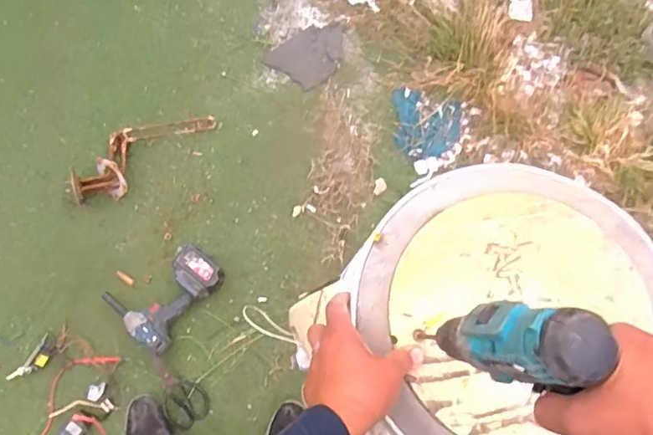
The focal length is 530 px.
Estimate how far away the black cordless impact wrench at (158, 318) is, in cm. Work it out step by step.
Edge pixels: (126, 331), (205, 253)
True size parallel to the image plane ≈ 27.5 cm
Apparent size = √((205 − 126)² + (331 − 253)²) = 111 px
Depth = focal length × true size / apparent size = 530 × 27.5 / 111 = 131.3 cm
